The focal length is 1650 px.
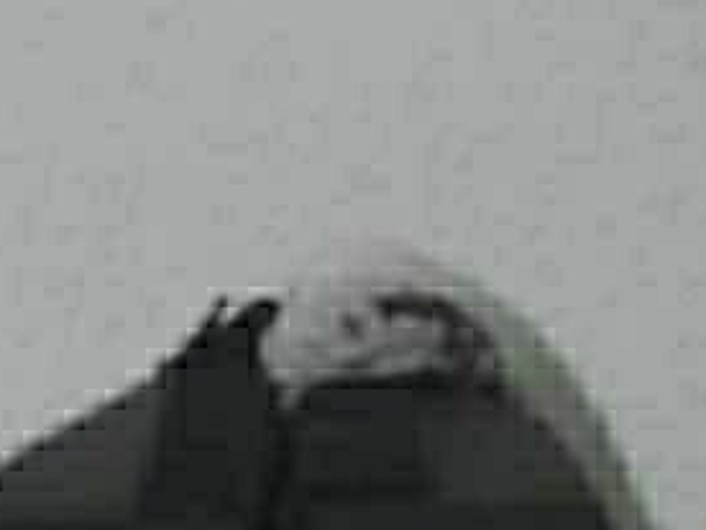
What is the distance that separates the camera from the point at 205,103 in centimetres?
49.0

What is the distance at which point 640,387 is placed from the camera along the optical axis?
363mm

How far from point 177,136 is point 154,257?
0.167 feet

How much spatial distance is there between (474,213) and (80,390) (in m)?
0.11

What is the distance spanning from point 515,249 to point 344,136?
75 millimetres

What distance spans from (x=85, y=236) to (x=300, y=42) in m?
0.09

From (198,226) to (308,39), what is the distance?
80 mm

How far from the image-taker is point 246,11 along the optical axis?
51.9 cm

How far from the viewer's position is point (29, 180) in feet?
1.61

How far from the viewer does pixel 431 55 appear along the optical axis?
1.553 ft

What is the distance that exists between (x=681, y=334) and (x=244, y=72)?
0.18 meters

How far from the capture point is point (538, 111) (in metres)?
0.44

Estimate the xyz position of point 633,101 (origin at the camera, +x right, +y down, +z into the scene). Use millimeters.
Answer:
(73, -43, 431)

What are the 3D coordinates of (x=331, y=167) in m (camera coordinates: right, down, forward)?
(-0.006, -0.026, 0.450)

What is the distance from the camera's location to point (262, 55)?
50.0 centimetres

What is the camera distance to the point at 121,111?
1.644 ft

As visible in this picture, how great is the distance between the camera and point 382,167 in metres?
0.44

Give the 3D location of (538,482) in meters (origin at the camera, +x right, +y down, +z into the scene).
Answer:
(0.012, 0.014, 0.110)
